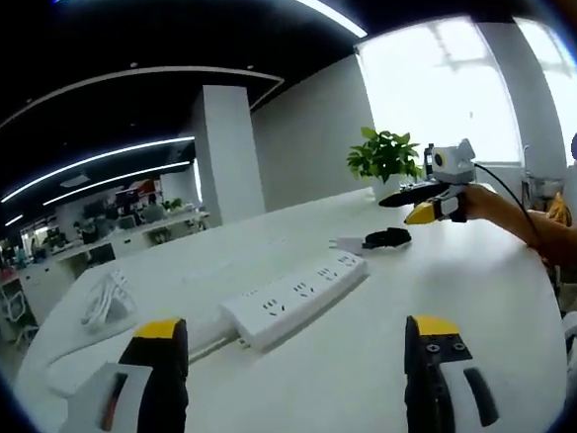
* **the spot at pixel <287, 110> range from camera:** 10.4 feet
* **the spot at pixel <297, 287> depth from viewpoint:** 0.8 feet
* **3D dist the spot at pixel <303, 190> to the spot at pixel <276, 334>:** 10.5 feet
